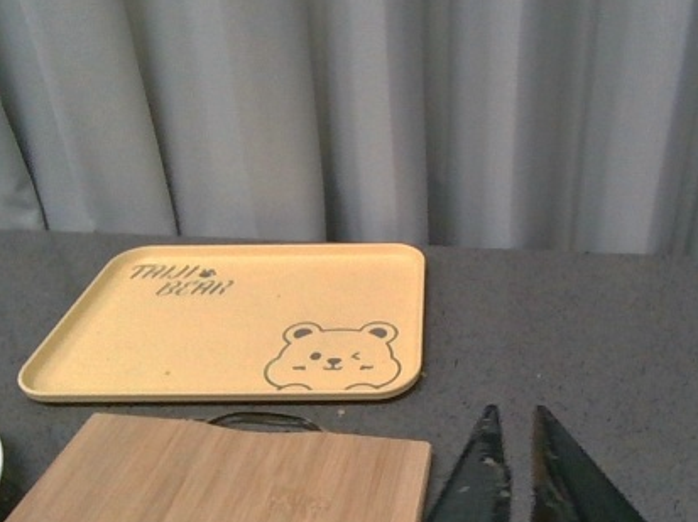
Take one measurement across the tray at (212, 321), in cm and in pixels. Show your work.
Actual size ≈ 31.6 cm
Opposite edges: (57, 325), (421, 321)
Size in pixels = √((421 - 57)² + (325 - 321)²) = 364 px
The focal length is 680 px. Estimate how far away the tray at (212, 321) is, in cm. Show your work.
Depth = focal length × actual size / size in pixels = 680 × 31.6 / 364 = 59.0 cm
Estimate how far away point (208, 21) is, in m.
0.608
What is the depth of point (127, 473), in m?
0.427
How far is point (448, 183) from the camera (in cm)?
73.4
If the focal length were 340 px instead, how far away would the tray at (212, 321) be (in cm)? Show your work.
Depth = focal length × actual size / size in pixels = 340 × 31.6 / 364 = 29.5 cm
